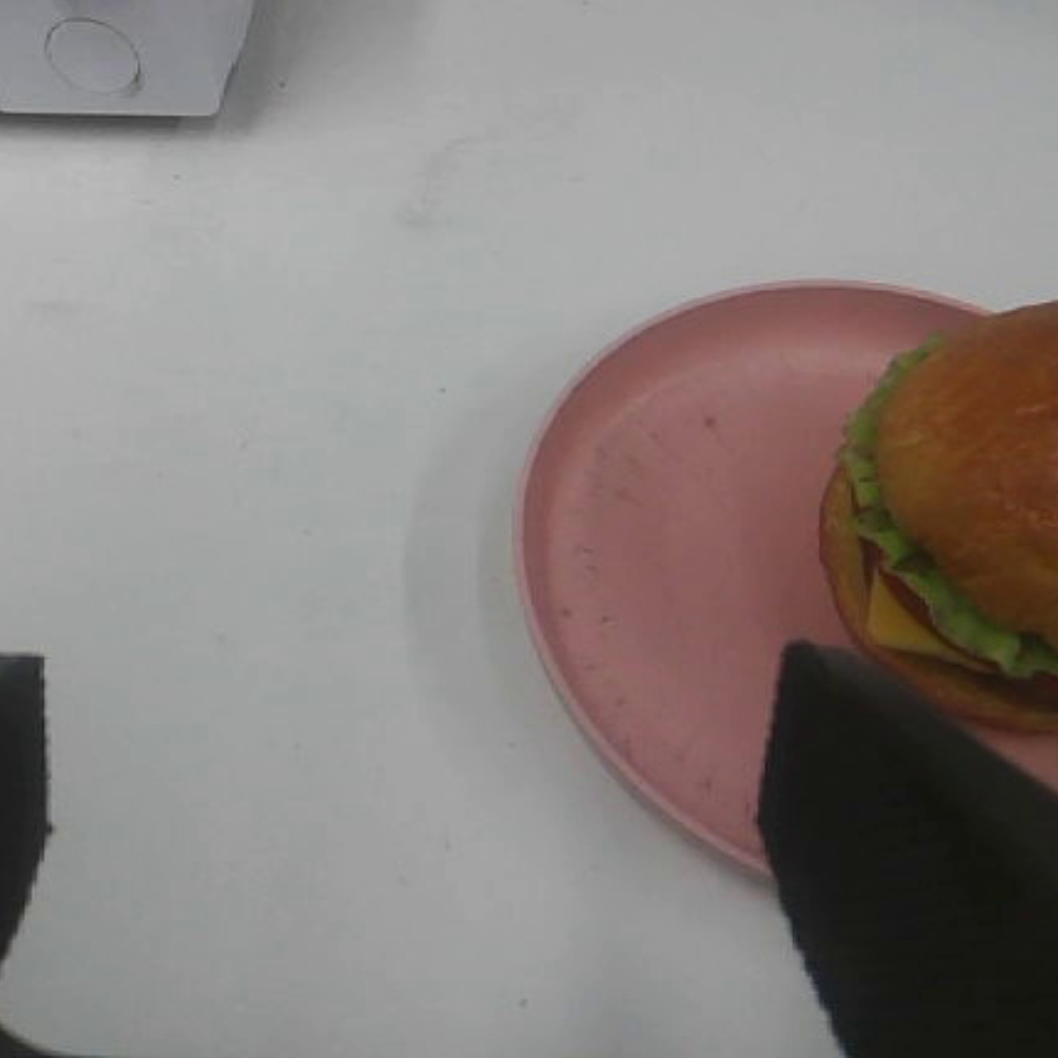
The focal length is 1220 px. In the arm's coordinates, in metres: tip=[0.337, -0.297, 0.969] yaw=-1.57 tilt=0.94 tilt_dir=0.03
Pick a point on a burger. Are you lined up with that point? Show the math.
Burger: at (1014, 515)
Where the gripper would land if lowered straight down: (425, 1044)
Error right in the image ≈ 0.146 m
Error up in the image ≈ 0.104 m
Image right, in the arm's axes = (cos(yaw), sin(yaw)) = (cos(-1.57), sin(-1.57)) = (0.001, -1.000)
Image up, in the arm's axes = (-sin(yaw), cos(yaw)) = (1.000, 0.001)
Move = error right × image right + error up × image up = 0.146 × (0.001, -1.000) + 0.104 × (1.000, 0.001) = (0.104, -0.146) m
Target = tip + move = (0.337, -0.297) + (0.104, -0.146) = (0.441, -0.443) m
Length of the move = √(0.104² + (-0.146)²) = 0.179 m
Lined up (within 0.02 m)? 0.179 ≥ 0.02, so no
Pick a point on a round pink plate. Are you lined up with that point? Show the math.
Round pink plate: at (677, 564)
Where the gripper would land if lowered straight down: (425, 1044)
Error right in the image ≈ 0.083 m
Error up in the image ≈ 0.134 m
Image right, in the arm's axes = (cos(yaw), sin(yaw)) = (cos(-1.57), sin(-1.57)) = (0.001, -1.000)
Image up, in the arm's axes = (-sin(yaw), cos(yaw)) = (1.000, 0.001)
Move = error right × image right + error up × image up = 0.083 × (0.001, -1.000) + 0.134 × (1.000, 0.001) = (0.134, -0.083) m
Target = tip + move = (0.337, -0.297) + (0.134, -0.083) = (0.471, -0.380) m
Length of the move = √(0.134² + (-0.083)²) = 0.158 m
Lined up (within 0.02 m)? 0.158 ≥ 0.02, so no
